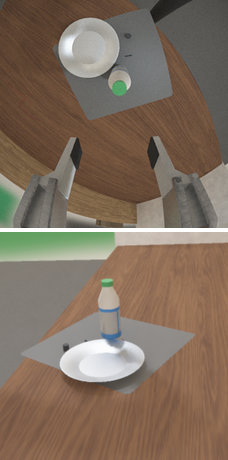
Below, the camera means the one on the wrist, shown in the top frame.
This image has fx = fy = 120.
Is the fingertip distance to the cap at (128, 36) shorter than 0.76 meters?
yes

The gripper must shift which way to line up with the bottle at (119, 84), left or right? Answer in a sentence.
To center on the bottle at (119, 84), the arm must translate right.

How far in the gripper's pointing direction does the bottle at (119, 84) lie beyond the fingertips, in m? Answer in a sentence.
In the gripper's forward direction, the gap from the tips to the bottle at (119, 84) measures 0.145 meters.

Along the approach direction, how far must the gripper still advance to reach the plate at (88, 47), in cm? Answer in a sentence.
In the gripper's forward direction, the gap from the tips to the plate at (88, 47) measures 31.4 centimeters.

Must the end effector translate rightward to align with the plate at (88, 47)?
no

